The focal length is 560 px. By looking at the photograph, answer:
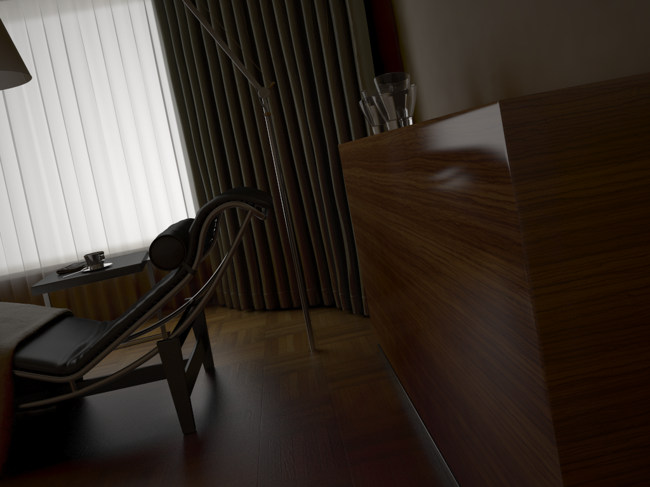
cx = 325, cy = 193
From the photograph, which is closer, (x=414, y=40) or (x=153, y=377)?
(x=153, y=377)

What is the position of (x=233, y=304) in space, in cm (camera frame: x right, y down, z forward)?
(-58, 70, 354)

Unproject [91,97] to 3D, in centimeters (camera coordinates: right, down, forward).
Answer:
(-152, -62, 364)

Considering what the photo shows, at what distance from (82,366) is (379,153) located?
1315 millimetres

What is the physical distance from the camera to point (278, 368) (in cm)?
242

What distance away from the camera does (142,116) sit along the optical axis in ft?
12.1

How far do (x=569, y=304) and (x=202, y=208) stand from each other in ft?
4.87

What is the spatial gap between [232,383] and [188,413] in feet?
1.32

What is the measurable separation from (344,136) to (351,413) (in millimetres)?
1378

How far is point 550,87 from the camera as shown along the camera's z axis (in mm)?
1405

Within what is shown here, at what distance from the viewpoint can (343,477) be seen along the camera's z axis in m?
1.53

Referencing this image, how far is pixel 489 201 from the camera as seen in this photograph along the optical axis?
75 centimetres

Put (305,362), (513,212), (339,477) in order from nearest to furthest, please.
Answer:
1. (513,212)
2. (339,477)
3. (305,362)

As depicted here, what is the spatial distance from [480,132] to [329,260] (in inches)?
94.7

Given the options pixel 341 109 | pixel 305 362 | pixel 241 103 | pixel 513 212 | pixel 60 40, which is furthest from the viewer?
pixel 60 40

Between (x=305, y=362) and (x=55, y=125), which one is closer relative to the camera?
(x=305, y=362)

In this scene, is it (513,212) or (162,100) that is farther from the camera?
(162,100)

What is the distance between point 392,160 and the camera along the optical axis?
4.29 ft

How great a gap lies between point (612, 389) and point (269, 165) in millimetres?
2644

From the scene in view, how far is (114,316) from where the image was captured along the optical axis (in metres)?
3.75

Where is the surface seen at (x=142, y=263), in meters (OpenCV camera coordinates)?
(-0.91, 0.35, 2.80)

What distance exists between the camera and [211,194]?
3.57 m

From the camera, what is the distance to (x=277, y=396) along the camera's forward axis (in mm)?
2138
